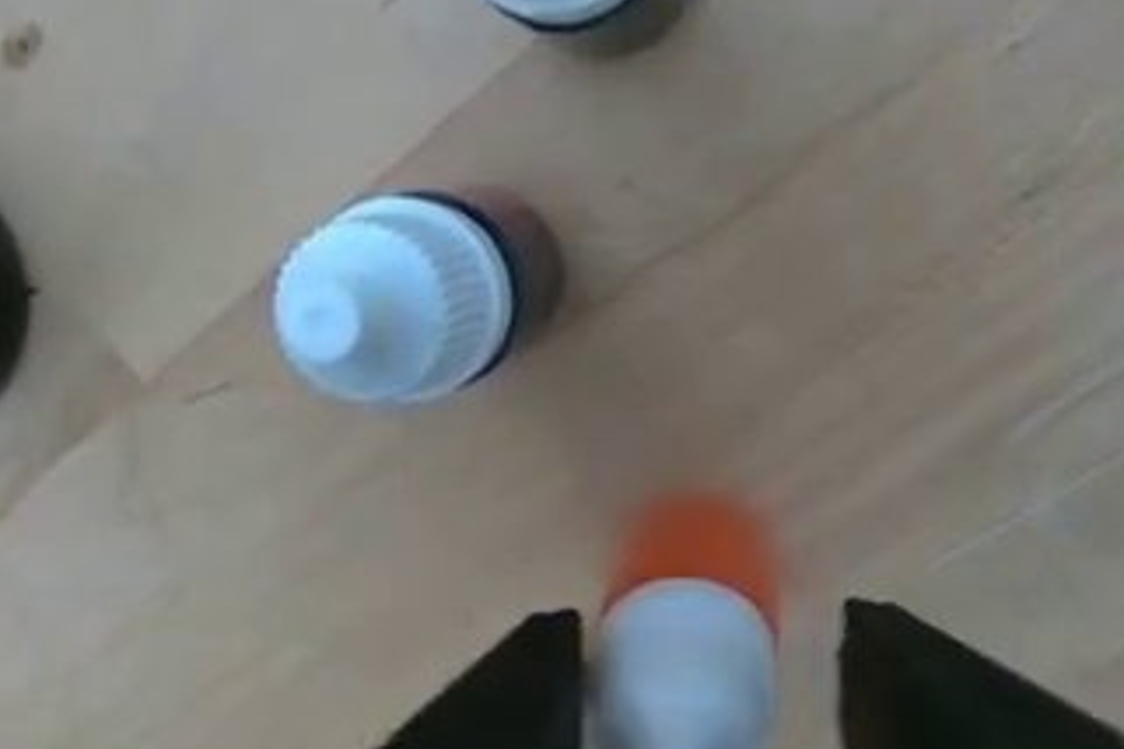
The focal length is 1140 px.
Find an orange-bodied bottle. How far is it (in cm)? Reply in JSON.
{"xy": [695, 600], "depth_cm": 9.9}
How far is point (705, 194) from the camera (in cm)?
12.1
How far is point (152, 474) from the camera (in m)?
0.136
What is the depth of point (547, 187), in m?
0.123
